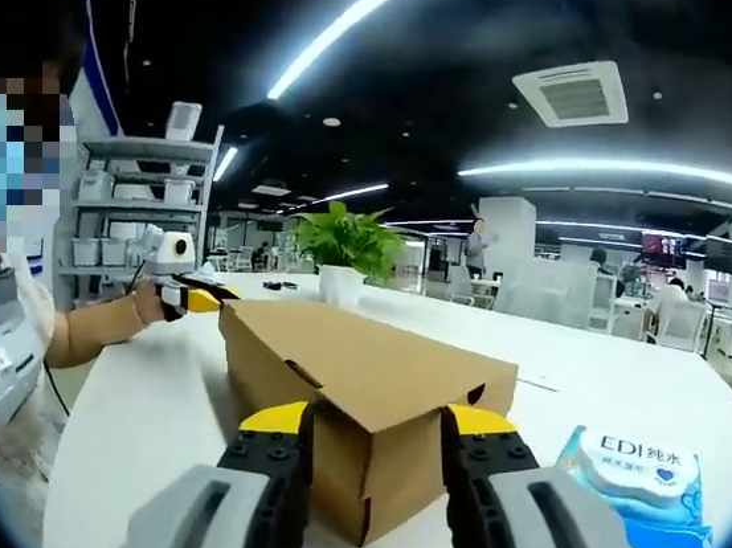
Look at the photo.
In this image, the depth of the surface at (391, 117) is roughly 294 cm.
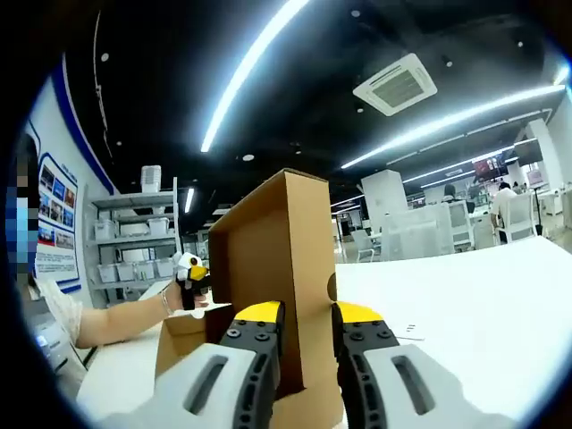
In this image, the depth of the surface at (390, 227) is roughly 109 cm.
